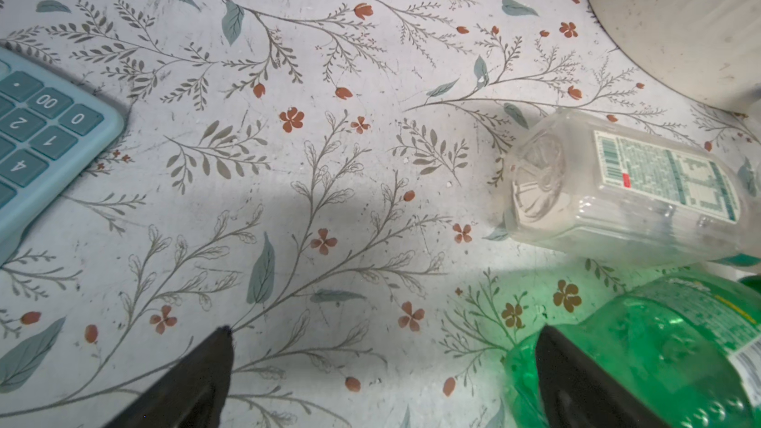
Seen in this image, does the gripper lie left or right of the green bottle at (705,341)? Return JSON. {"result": "left"}
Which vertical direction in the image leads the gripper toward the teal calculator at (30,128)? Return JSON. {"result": "up"}
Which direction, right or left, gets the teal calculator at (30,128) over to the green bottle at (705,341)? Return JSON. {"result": "right"}
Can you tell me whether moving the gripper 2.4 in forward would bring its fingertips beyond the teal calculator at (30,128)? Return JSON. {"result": false}
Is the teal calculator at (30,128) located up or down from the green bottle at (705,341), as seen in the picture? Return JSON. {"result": "up"}
